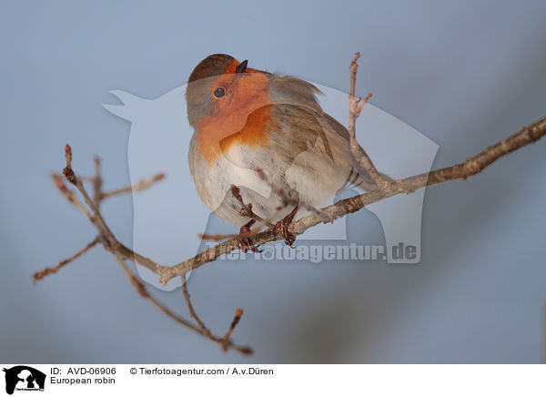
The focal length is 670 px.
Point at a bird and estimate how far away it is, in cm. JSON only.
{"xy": [264, 145], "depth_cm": 30.4}
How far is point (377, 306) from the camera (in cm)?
35.6
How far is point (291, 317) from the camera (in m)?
0.36
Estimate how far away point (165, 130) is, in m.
0.32
